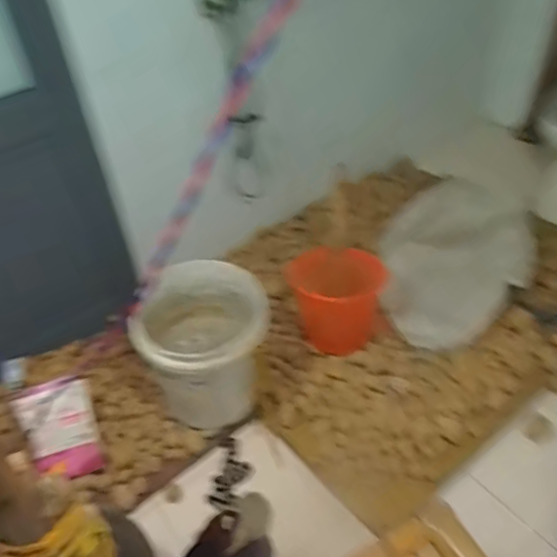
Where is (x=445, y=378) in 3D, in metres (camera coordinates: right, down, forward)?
(0.421, 0.252, 1.399)

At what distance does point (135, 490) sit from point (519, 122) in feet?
5.889

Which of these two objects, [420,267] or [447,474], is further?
[420,267]

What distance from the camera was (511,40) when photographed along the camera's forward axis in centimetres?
185.3

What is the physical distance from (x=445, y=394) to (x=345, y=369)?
10.05 inches

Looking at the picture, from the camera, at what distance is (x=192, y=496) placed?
4.264 ft

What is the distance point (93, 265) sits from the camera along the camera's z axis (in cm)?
161.7

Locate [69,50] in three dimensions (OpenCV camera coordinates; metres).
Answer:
(-0.432, -0.473, 1.148)

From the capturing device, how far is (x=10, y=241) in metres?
1.386

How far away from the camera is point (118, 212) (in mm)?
1573

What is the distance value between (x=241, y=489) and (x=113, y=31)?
1054 millimetres

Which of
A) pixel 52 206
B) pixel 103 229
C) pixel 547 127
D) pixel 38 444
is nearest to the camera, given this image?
pixel 38 444

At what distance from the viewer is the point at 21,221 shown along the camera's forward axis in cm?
138.5

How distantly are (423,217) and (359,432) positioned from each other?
2.083 ft

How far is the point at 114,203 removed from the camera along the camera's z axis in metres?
1.552

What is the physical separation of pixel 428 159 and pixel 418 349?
2.901 feet

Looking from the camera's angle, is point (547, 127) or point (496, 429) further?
point (547, 127)

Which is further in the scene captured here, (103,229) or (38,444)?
(103,229)

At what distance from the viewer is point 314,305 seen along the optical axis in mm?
1411

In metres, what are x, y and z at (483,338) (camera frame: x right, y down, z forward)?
(0.542, 0.158, 1.466)

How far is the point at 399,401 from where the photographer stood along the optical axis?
136.3cm

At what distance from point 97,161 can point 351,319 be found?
0.781 meters

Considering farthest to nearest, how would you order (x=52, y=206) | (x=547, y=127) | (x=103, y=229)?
(x=547, y=127) > (x=103, y=229) > (x=52, y=206)
